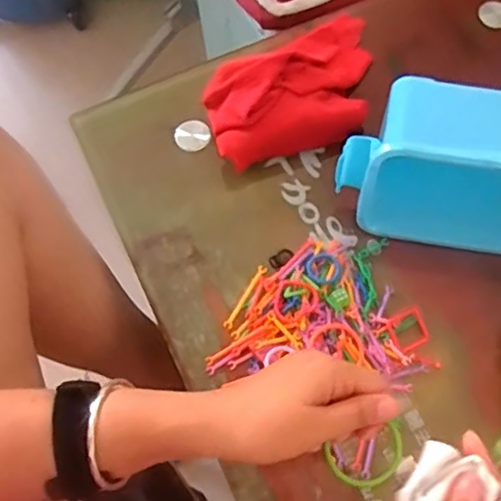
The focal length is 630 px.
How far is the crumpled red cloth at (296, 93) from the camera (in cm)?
62.4
